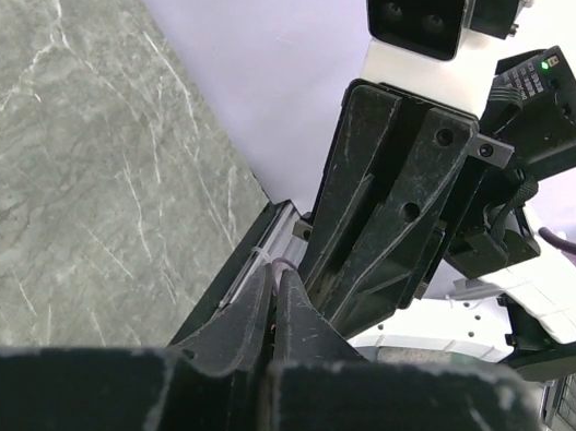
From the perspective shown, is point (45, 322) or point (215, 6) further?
point (215, 6)

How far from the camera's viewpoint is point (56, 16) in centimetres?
48.4

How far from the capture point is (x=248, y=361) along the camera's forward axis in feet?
0.234

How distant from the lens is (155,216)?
511 mm

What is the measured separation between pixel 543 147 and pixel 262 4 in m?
0.502

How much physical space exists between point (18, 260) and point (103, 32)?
31.5cm

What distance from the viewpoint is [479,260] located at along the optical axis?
0.979 feet

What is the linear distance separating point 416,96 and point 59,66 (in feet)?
1.396

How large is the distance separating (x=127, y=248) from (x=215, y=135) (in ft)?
0.871

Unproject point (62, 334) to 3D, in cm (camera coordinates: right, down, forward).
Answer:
(-19.9, 10.5, 37.7)

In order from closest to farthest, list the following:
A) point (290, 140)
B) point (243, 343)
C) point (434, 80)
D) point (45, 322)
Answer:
point (243, 343), point (434, 80), point (45, 322), point (290, 140)

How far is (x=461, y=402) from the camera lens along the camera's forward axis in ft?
0.102

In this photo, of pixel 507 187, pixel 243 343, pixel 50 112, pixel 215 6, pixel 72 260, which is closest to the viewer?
pixel 243 343

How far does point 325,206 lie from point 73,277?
12.37 inches

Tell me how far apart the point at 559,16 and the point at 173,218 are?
55.0cm

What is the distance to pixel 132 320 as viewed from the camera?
1.446 feet

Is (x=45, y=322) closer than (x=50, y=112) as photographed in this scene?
Yes

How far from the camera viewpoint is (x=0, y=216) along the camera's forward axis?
36.7 centimetres

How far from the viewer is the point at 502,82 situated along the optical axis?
9.38 inches

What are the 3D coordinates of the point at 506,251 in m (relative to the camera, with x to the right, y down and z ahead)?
(0.156, 0.026, 0.301)

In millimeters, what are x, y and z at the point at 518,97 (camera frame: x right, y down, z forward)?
(126, -64, 231)

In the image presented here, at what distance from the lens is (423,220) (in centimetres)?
18.8

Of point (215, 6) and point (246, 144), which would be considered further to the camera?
point (246, 144)
